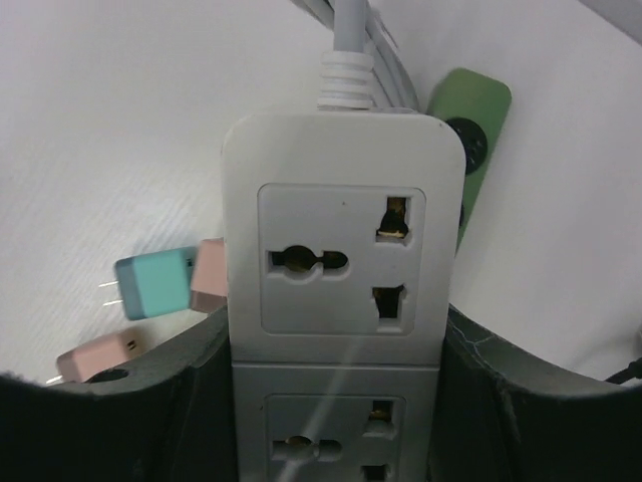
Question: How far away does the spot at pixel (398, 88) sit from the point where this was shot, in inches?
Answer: It's roughly 9.9 inches from the lens.

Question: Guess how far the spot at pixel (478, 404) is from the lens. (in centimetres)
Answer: I'd say 7.5 centimetres.

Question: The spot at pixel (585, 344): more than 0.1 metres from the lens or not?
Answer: yep

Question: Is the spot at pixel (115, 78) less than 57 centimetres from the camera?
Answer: yep

